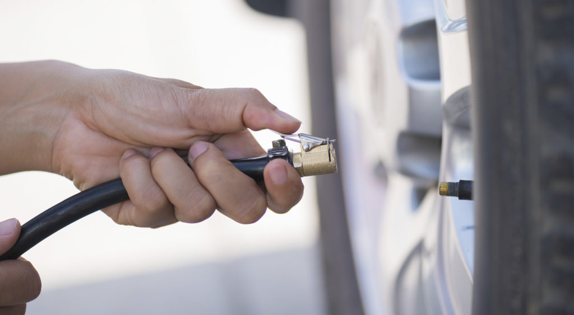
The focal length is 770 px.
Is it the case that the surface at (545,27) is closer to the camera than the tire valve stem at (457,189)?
Yes
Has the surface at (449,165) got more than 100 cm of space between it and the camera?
No
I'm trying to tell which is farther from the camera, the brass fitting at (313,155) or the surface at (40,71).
The surface at (40,71)
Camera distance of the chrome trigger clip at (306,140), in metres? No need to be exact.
0.41 m
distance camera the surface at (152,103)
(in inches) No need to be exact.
18 in
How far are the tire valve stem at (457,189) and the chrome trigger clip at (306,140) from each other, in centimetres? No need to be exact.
8 cm
